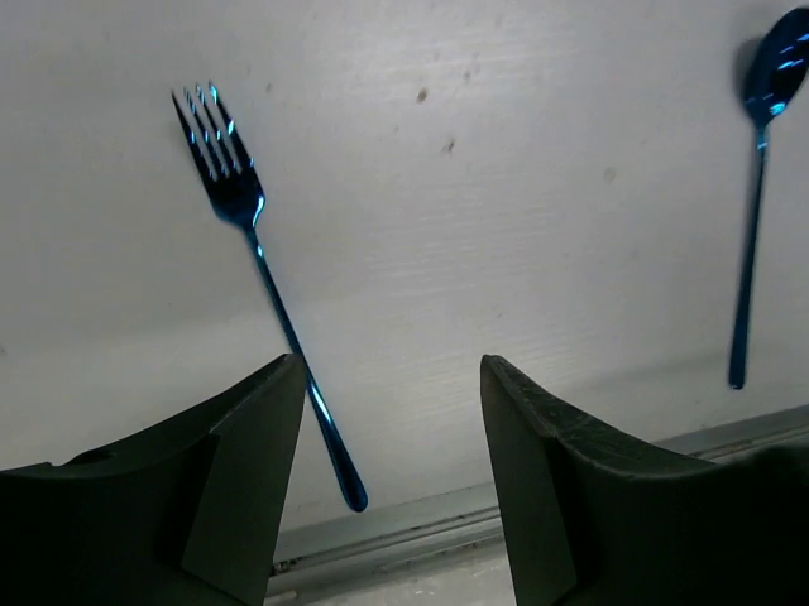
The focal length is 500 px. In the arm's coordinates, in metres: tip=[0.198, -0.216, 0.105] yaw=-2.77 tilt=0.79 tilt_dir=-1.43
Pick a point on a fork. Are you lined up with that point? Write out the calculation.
Fork: at (229, 177)
Going straight down, the gripper lands at: (352, 318)
Offset right in the image ≈ -0.055 m
Offset up in the image ≈ 0.068 m
Image right, in the arm's axes = (cos(yaw), sin(yaw)) = (cos(-2.77), sin(-2.77)) = (-0.932, -0.363)
Image up, in the arm's axes = (-sin(yaw), cos(yaw)) = (0.363, -0.932)
Move = offset right · image right + offset up · image up = -0.055 · (-0.932, -0.363) + 0.068 · (0.363, -0.932) = (0.076, -0.043) m
Target = tip + move = (0.198, -0.216) + (0.076, -0.043) = (0.274, -0.259) m
Distance to move = √(0.076² + (-0.043)²) = 0.087 m
Lined up (within 0.02 m)? 0.087 ≥ 0.02, so no
